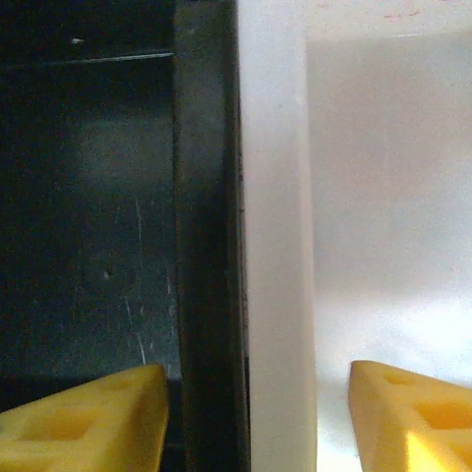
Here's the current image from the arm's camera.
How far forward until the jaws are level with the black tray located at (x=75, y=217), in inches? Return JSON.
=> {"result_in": 2.4}
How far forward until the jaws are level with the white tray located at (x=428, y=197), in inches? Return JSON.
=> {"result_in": 2.0}
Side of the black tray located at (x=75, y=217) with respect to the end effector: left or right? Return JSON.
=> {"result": "left"}
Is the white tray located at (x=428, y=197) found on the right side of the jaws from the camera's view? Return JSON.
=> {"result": true}
